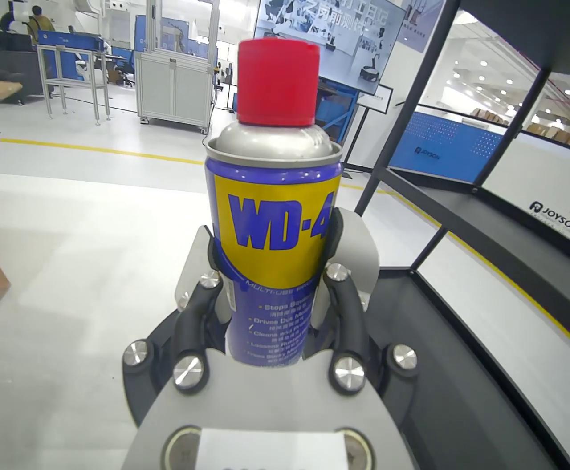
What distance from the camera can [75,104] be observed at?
2.97 metres

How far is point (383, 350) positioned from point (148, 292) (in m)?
0.28

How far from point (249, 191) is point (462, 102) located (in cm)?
416.6

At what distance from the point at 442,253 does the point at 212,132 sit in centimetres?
343.6

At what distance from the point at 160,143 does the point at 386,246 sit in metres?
2.66

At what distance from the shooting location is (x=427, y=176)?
0.52m

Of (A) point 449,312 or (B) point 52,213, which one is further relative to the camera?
(A) point 449,312

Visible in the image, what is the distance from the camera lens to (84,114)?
8.828ft

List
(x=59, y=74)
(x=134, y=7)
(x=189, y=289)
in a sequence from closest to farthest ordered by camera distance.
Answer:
(x=189, y=289) < (x=59, y=74) < (x=134, y=7)

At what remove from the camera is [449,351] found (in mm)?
520

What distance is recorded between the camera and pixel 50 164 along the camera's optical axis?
1567 mm

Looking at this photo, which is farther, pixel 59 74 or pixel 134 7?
pixel 134 7

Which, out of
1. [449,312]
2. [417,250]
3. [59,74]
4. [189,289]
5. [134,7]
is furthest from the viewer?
[134,7]

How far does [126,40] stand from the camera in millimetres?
3668

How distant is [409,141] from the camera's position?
307.8cm

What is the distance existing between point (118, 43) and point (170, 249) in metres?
5.55

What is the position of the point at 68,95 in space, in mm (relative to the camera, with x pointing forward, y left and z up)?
(3193, 3386, 2164)

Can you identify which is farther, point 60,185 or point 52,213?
point 60,185

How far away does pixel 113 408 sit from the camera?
0.17 metres

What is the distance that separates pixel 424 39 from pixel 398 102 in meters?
0.80

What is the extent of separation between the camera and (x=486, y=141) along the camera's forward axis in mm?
2115

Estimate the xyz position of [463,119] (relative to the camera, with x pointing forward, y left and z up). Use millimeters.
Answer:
(2453, -2335, 1352)

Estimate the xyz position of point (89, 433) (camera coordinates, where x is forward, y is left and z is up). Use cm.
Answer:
(15.0, 14.9, -16.5)
